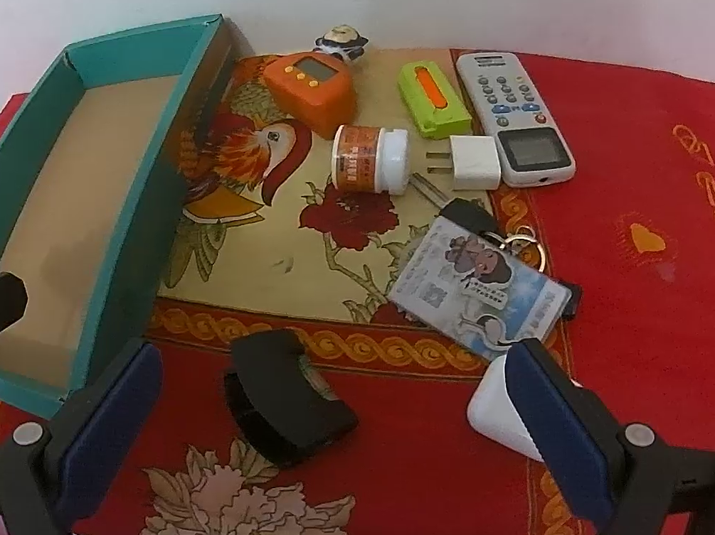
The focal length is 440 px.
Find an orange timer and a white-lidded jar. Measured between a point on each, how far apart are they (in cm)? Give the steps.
Orange timer: pixel (312, 86), depth ≈ 28.4 cm
White-lidded jar: pixel (371, 156), depth ≈ 24.8 cm
Gap in the image plane ≈ 6.4 cm
Depth gap = 28.4 − 24.8 = 3.6 cm
Distance = √(gap in the image plane² + depth gap²) = √(6.4² + 3.6²) = 7.3 cm
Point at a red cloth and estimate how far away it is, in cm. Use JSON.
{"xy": [699, 227], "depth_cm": 22.9}
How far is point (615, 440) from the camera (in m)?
0.062
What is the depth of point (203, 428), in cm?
20.9
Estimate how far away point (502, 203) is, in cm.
26.1
